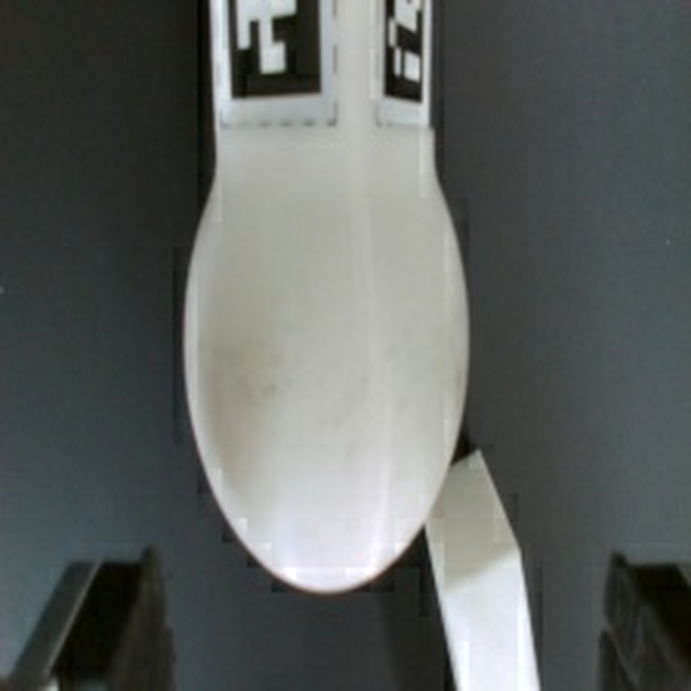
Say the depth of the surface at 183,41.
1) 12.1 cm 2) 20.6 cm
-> 1
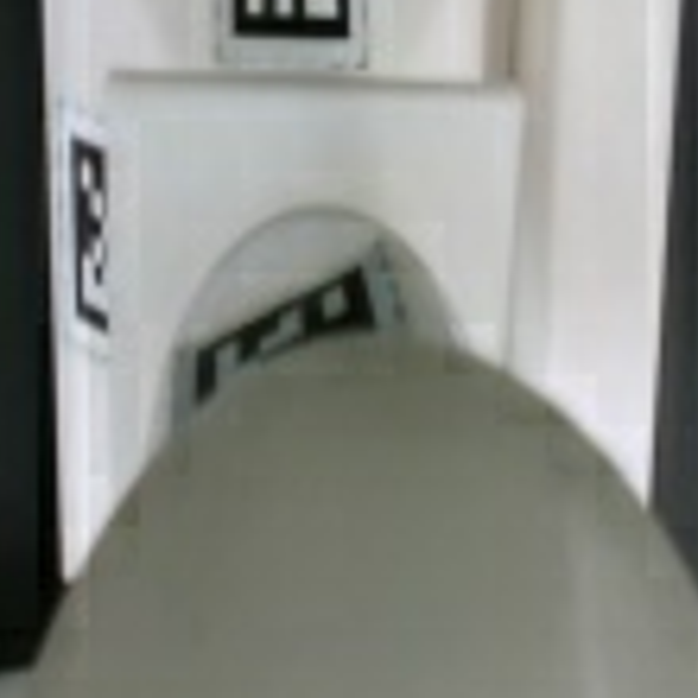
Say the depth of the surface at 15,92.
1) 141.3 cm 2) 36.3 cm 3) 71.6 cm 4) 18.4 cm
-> 4
